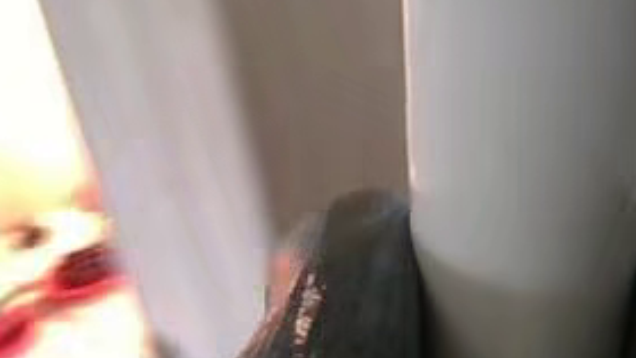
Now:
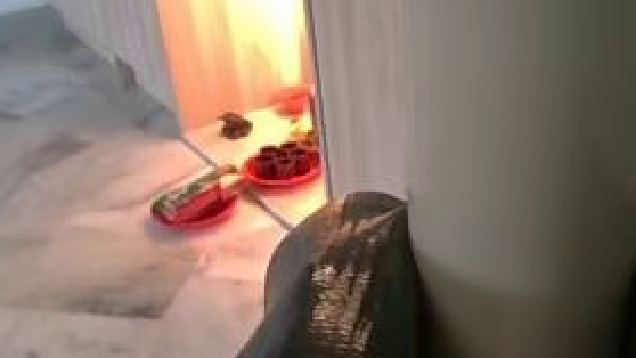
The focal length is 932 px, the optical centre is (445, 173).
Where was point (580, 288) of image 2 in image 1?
on the gripper
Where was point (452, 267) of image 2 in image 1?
moved
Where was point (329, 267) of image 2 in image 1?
on the gripper
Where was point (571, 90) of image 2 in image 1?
moved
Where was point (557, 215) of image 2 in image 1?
moved
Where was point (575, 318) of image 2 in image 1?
on the gripper
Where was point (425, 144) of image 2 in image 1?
moved
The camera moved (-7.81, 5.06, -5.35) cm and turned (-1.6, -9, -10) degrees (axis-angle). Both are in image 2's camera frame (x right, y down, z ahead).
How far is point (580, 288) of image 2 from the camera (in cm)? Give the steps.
Match in image 1: it moves with the camera, so can't triangulate
Depth by eye ≈ 7.8 cm
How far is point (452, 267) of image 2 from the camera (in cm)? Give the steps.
Match in image 1: it moved, so can't triangulate
Depth by eye ≈ 7.8 cm
